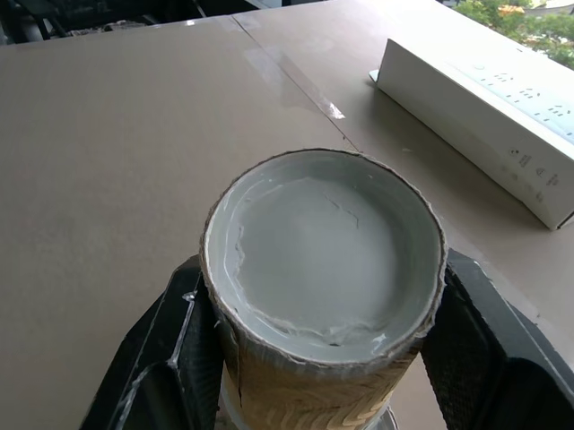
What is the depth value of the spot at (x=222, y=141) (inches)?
15.2in.
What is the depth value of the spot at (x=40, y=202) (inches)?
12.5in.
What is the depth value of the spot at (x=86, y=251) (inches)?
11.4in.
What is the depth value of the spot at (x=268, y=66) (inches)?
19.6in.
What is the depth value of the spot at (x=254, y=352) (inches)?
2.6in.
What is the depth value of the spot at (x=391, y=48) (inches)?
16.4in.
